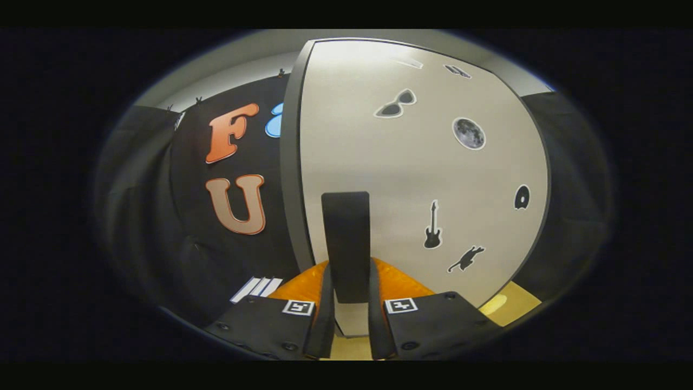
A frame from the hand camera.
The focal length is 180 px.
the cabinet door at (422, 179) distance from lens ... 16.6 centimetres.
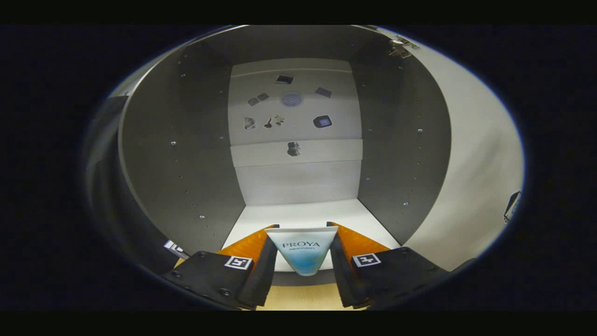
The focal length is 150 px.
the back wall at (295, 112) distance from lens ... 39.3 centimetres.
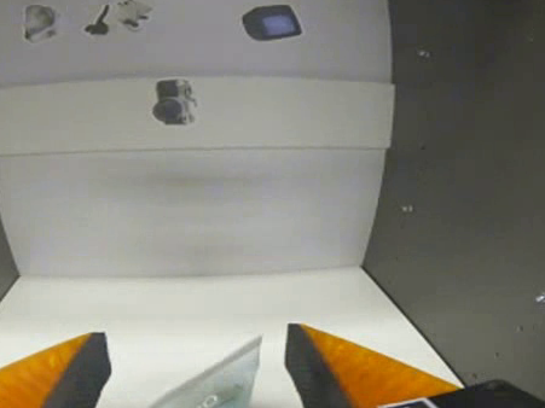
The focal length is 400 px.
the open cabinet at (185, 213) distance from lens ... 36.7 centimetres.
